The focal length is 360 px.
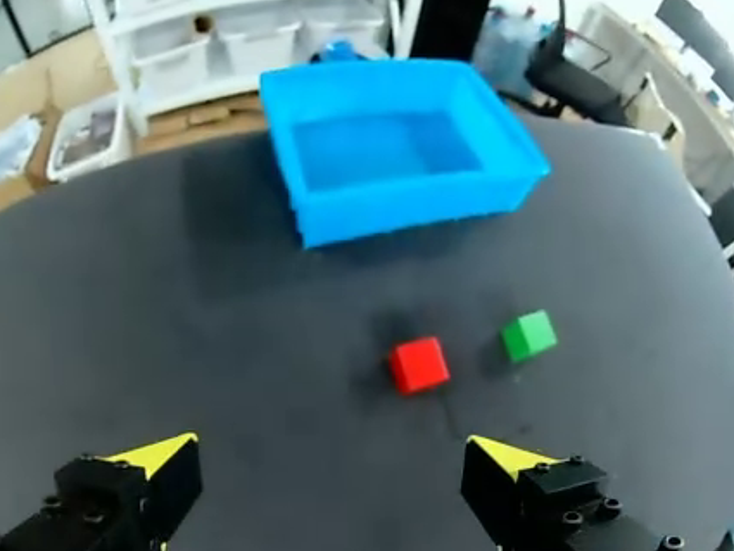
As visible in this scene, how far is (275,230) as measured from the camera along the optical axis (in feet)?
0.987

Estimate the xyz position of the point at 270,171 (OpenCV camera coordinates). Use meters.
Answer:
(-0.090, -0.100, 0.329)

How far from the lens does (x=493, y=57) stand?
1.574 metres

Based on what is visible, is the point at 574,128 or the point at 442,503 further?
the point at 574,128

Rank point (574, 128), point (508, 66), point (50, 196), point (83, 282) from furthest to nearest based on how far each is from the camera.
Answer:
1. point (508, 66)
2. point (574, 128)
3. point (50, 196)
4. point (83, 282)

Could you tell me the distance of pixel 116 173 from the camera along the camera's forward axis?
0.305 meters

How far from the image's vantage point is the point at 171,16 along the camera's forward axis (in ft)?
2.765

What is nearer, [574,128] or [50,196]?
[50,196]

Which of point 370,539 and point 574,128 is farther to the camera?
point 574,128

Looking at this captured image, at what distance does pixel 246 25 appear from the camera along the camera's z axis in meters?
1.128

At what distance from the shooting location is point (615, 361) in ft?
0.989

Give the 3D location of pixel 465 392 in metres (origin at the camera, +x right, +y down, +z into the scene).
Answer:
(0.078, 0.089, 0.265)

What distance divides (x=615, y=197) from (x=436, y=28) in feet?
4.561

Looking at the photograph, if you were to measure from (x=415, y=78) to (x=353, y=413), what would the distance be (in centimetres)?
33.4

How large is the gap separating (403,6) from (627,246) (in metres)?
1.457

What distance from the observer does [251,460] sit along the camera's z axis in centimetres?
21.7

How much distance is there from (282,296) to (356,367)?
0.079 m

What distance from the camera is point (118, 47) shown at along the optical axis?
87.2cm

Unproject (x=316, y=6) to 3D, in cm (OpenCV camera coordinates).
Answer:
(-17.6, -115.4, 123.1)

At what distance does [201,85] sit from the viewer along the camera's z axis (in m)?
1.202

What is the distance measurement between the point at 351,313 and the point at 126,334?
0.591 ft

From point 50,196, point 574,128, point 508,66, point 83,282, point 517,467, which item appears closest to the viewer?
point 517,467

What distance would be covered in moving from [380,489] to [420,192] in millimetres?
220
